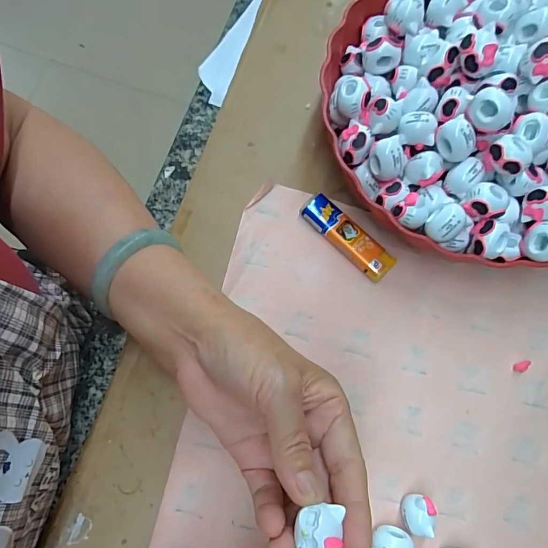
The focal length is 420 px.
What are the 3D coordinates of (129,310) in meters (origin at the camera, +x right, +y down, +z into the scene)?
(-0.086, 0.023, 0.242)

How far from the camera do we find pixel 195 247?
319mm

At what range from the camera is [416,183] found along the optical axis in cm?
31.0

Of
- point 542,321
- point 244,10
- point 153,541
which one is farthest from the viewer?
point 244,10

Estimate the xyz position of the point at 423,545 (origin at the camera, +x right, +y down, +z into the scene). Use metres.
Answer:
(0.101, 0.183, 0.261)

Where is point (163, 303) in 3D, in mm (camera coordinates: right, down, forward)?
(-63, 18, 233)

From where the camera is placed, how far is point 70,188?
0.888 ft

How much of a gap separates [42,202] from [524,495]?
37.6cm

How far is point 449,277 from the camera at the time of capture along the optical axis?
1.080 feet

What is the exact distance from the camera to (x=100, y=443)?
26.7 cm

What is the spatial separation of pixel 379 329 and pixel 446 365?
55mm

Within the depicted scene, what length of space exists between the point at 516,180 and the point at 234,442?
245 millimetres

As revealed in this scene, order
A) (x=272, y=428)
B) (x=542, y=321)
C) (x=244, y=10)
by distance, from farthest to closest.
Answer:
1. (x=244, y=10)
2. (x=542, y=321)
3. (x=272, y=428)

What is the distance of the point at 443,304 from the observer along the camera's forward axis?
0.324m

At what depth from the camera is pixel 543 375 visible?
30.9 cm

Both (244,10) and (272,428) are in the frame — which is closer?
(272,428)

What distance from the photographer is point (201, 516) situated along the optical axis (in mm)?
254

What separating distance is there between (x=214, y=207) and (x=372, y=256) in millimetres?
124

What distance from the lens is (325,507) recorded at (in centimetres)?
17.6

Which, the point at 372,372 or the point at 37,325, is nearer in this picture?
the point at 37,325

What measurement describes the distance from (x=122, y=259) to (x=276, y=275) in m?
0.118

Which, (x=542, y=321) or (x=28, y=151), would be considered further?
(x=542, y=321)

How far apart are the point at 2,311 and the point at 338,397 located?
16.7cm
